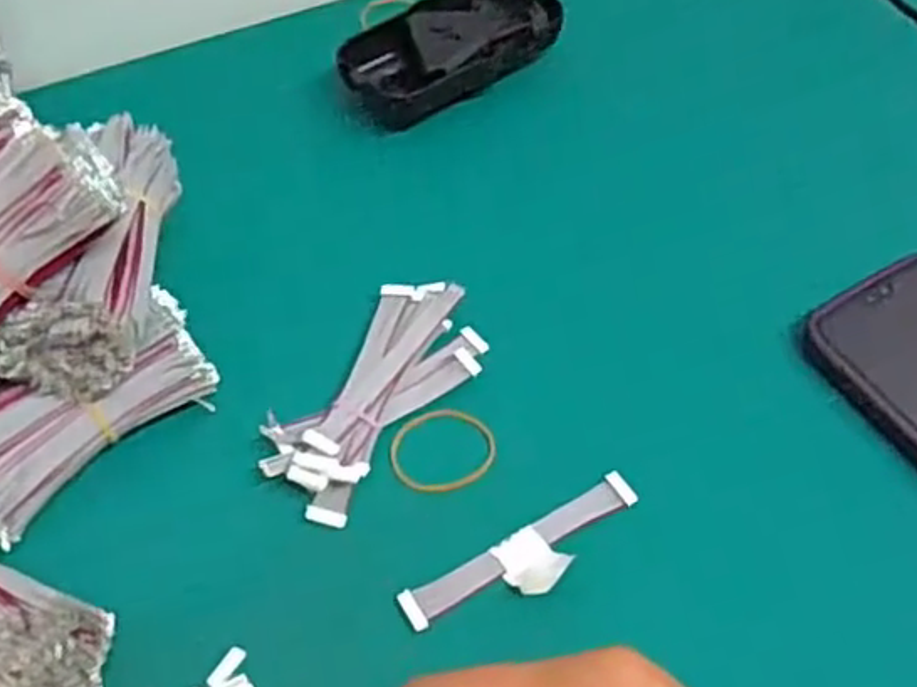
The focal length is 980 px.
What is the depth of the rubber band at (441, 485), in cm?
36.0
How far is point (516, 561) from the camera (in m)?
0.323
